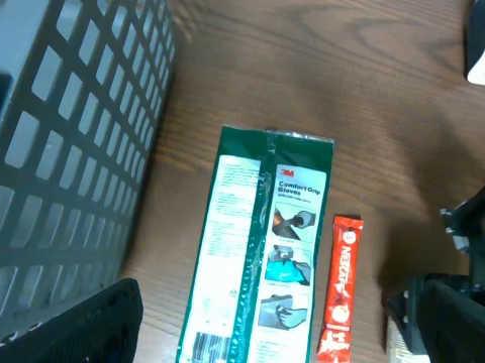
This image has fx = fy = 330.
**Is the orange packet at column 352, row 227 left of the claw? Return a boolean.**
False

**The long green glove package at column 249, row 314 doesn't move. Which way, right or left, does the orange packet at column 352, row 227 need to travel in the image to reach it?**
left

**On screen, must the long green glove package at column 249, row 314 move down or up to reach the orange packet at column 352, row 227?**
up

